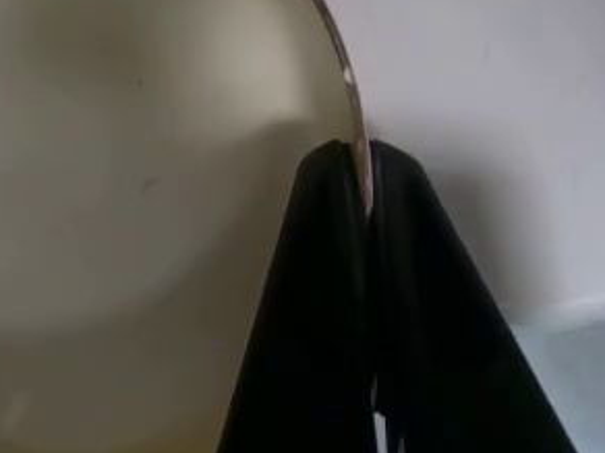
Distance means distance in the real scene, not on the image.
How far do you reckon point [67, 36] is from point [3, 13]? 17mm
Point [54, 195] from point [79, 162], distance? 10mm
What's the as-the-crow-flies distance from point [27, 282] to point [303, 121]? 79mm
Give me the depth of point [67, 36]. 164mm
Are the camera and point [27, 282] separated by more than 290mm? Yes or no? No
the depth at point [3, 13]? 164mm
